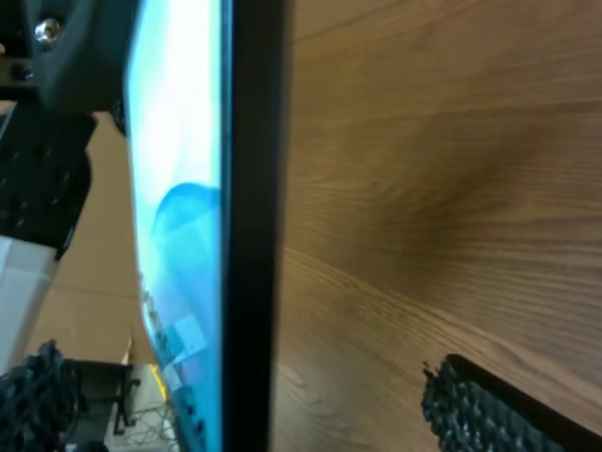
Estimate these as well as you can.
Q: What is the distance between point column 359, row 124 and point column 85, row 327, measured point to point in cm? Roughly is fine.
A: roughly 71 cm
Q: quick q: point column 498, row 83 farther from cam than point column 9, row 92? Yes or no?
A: Yes.
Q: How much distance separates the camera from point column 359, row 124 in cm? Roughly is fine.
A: Approximately 59 cm.
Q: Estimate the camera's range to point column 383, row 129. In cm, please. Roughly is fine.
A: The depth is 55 cm.
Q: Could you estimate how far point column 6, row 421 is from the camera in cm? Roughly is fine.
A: Roughly 6 cm.
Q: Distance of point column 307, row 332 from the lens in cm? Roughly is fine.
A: The depth is 58 cm.
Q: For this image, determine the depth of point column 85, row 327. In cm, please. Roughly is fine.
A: Depth: 85 cm.
